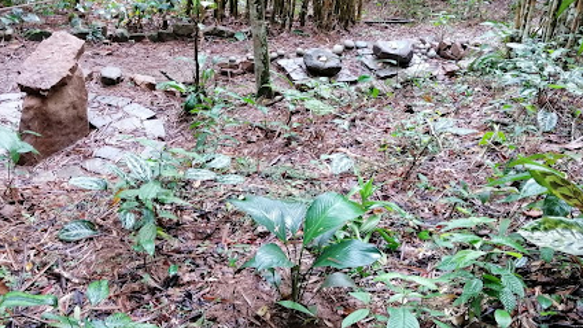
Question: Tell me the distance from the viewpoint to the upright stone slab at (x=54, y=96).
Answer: 3177 mm.

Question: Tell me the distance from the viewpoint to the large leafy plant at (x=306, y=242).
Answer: 1589 mm.

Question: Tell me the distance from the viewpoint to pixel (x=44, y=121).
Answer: 3138 mm.

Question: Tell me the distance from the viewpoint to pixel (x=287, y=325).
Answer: 1668 mm.

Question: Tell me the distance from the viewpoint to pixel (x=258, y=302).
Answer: 1753 mm.

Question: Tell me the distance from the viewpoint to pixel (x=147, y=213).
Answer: 2010 mm.

